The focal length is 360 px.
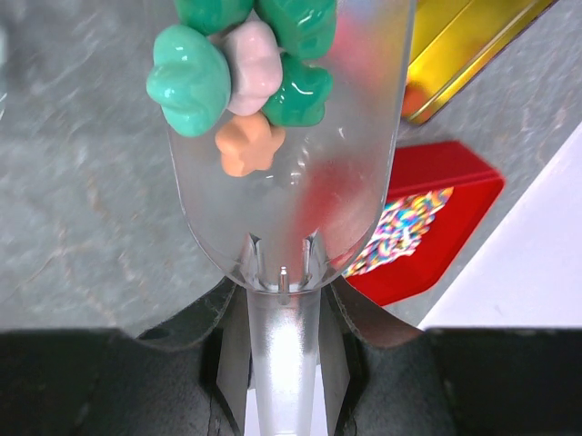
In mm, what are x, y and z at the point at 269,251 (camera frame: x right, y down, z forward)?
(-6, 9, 99)

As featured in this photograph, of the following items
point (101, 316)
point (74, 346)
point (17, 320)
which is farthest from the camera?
point (101, 316)

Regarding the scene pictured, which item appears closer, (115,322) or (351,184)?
(351,184)

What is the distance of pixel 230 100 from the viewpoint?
0.08 meters

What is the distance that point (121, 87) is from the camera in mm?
194

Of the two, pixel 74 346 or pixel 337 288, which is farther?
pixel 337 288

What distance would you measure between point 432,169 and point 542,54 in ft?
0.49

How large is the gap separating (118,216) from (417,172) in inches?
9.32

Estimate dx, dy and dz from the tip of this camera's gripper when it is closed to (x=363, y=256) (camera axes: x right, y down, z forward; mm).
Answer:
(86, 22, 258)

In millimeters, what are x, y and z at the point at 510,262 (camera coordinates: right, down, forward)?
(348, 68, 553)

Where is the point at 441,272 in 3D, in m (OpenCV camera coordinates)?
(0.182, 0.065, 0.423)

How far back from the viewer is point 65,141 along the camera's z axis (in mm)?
200

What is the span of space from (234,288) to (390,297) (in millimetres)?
353

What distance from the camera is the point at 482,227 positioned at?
53.0 cm

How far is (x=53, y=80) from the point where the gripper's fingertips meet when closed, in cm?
15.2

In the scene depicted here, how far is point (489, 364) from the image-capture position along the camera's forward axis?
3.2 cm

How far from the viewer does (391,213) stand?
36.0 cm

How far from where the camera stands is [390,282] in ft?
1.44

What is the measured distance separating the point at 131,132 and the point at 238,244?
0.499 ft

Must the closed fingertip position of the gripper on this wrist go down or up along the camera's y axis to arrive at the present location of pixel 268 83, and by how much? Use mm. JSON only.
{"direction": "up", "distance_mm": 51}

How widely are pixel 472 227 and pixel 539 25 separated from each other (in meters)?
0.19

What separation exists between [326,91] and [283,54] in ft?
0.04

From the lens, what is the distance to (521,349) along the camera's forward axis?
0.107 feet

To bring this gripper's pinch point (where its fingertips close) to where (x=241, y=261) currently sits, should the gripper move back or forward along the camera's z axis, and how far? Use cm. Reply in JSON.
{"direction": "back", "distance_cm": 4.8}

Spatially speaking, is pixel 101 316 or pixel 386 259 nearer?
pixel 101 316

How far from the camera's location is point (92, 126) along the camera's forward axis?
201 millimetres

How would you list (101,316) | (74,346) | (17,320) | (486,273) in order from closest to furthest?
(74,346)
(17,320)
(101,316)
(486,273)
